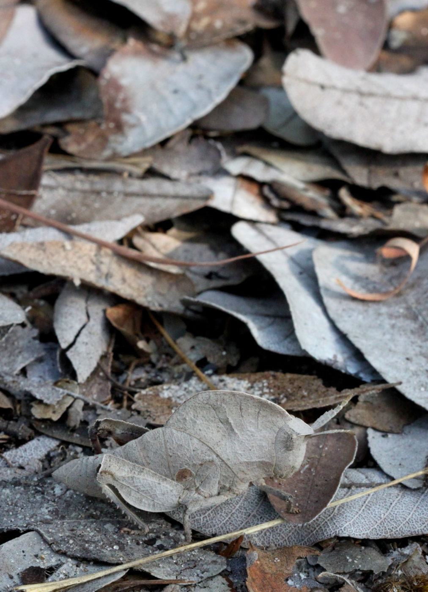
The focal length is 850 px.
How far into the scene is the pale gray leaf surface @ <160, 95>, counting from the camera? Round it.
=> That's 18 cm.
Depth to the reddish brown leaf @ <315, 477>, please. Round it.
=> The camera is 13 cm from the reddish brown leaf @ <315, 477>.
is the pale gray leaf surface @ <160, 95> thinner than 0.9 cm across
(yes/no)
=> no
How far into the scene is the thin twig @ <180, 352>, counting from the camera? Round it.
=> It's roughly 16 cm from the lens.
